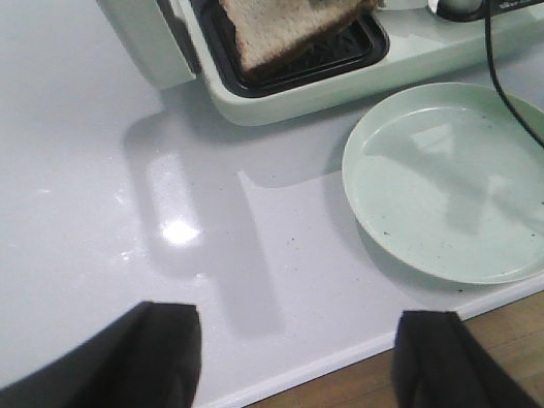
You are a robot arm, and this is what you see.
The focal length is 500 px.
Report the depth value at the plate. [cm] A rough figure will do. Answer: Depth: 40cm.
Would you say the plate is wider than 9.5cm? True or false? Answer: True.
